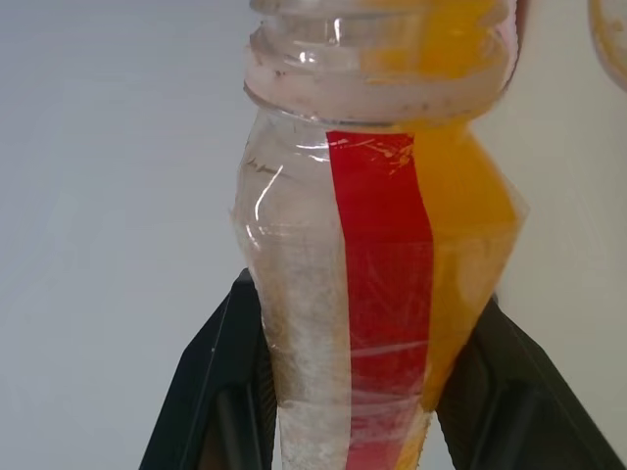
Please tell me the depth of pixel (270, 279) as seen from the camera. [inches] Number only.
2.5

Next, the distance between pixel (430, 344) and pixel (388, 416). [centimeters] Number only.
1.9

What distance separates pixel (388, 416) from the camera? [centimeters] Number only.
7.2

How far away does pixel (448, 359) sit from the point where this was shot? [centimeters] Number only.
6.6

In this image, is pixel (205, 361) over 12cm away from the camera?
no

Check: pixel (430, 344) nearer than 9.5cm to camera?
yes

